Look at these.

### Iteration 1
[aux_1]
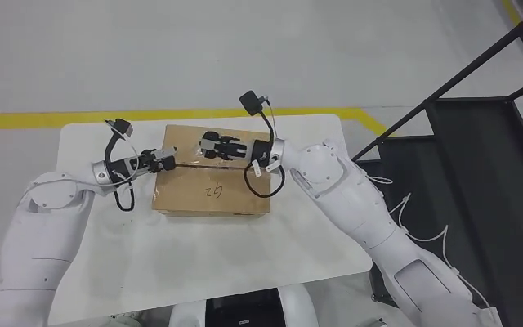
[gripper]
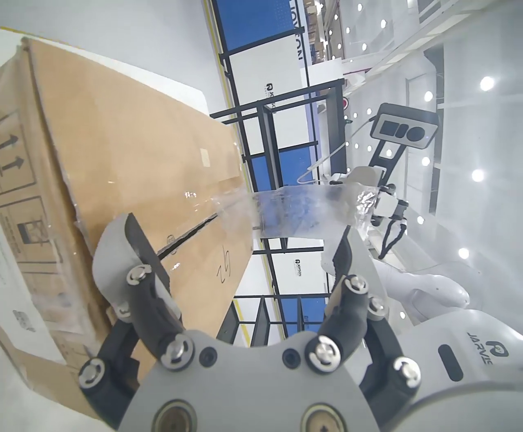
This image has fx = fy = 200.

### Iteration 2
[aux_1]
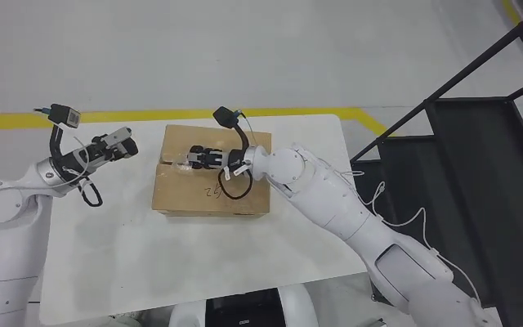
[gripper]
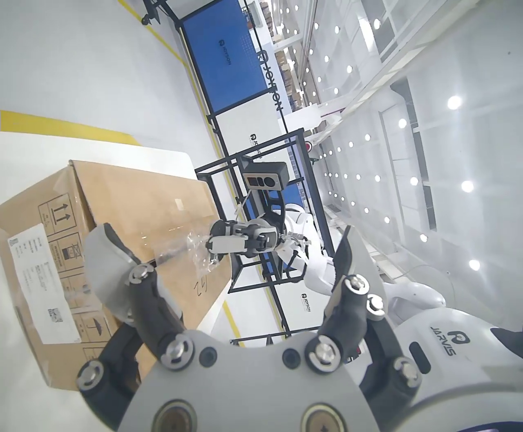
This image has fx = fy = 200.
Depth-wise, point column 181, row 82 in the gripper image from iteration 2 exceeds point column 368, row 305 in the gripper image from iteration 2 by 2374 millimeters.
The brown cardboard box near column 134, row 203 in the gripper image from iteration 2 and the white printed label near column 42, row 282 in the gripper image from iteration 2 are 128 millimeters apart.
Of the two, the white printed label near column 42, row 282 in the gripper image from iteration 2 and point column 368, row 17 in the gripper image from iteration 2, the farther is point column 368, row 17 in the gripper image from iteration 2.
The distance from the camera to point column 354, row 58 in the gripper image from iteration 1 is 3997 millimeters.
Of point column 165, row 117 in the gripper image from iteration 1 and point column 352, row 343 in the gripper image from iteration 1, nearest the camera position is point column 352, row 343 in the gripper image from iteration 1.
